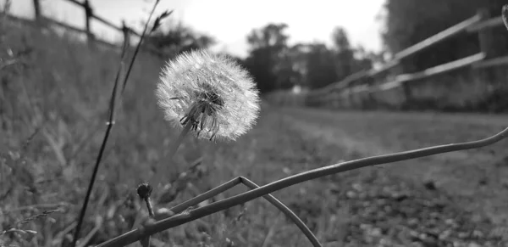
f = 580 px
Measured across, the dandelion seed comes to 0.050 m.
